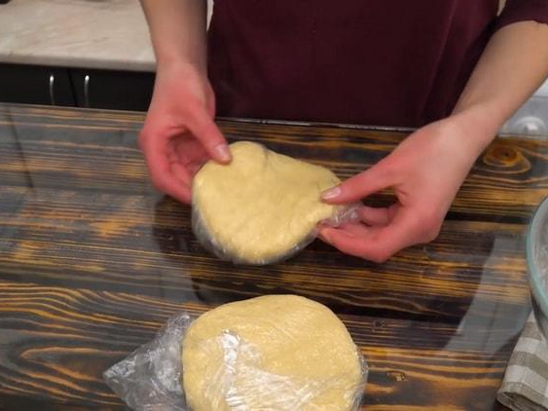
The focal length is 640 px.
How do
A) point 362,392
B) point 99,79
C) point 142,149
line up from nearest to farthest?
point 362,392
point 142,149
point 99,79

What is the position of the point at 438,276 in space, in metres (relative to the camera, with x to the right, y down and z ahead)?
(0.20, 0.09, 0.80)

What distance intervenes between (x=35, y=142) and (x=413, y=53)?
1.91 feet

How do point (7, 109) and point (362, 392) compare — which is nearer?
point (362, 392)

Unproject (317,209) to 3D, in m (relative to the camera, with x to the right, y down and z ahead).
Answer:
(0.06, 0.01, 0.81)

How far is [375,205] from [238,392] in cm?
35

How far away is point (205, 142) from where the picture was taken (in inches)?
33.4

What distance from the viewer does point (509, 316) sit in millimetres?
766

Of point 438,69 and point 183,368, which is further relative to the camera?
point 438,69

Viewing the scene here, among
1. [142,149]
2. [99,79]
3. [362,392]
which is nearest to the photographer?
[362,392]

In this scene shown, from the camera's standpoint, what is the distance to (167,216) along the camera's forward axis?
34.2 inches

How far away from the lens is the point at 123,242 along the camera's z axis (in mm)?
834

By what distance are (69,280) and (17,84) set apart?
919 mm

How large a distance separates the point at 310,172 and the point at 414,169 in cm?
15

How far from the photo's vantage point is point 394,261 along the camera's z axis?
815mm

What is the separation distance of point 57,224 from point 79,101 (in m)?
0.76

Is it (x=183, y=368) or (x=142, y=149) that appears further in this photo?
(x=142, y=149)

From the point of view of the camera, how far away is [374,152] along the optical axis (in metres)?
0.94

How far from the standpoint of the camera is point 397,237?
0.77 m

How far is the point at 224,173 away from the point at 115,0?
1.01m

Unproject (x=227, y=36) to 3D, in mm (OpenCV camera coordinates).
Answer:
(-75, -271, 1017)

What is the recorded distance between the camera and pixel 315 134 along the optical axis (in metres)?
0.97

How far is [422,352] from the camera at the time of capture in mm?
723
